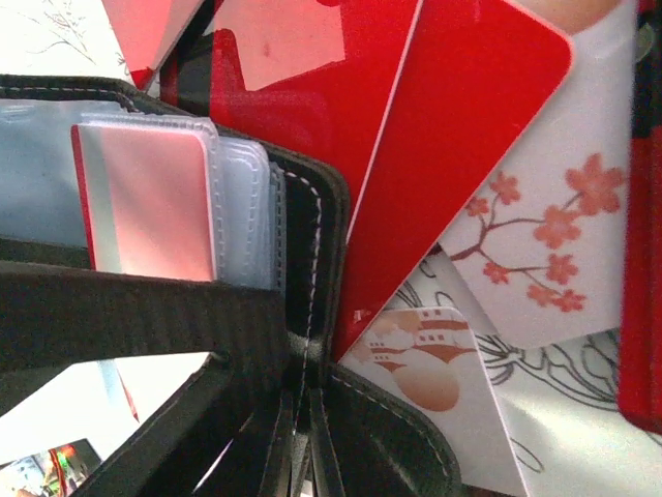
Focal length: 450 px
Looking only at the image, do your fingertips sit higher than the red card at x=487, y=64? No.
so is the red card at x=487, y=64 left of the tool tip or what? no
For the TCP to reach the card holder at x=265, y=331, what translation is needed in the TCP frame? It needs 0.8cm to the left, 2.6cm up and 0.8cm back.
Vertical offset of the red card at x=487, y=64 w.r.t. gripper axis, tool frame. Just 6.9cm up.
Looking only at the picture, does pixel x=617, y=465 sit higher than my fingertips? No.
